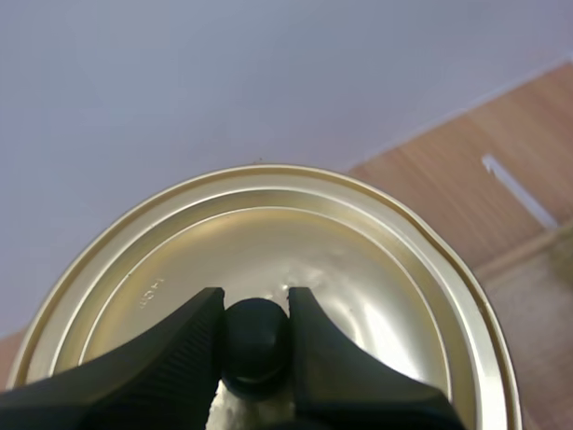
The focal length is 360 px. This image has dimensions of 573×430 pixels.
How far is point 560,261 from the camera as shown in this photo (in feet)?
0.94

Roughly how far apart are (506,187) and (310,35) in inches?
9.07

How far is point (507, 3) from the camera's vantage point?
0.32 m

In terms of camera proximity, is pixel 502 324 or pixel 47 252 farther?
pixel 47 252

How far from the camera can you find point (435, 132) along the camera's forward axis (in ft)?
1.23

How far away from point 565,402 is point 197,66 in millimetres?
391

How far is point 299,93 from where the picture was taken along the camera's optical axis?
35.1cm

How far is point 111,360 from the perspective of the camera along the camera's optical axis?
7.5 cm

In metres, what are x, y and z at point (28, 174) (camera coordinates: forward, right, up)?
(0.307, -0.217, 0.034)

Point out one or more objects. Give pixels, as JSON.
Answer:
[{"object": "lid", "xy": [269, 235]}]

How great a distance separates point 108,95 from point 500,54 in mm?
378

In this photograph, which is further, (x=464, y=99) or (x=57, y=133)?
(x=464, y=99)

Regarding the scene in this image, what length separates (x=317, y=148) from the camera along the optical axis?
368mm

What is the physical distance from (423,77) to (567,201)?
174 mm

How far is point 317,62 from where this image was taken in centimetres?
34.0

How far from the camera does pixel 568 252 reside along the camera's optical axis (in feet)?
0.94

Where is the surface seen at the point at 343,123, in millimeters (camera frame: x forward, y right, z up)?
(363, 57, 92)
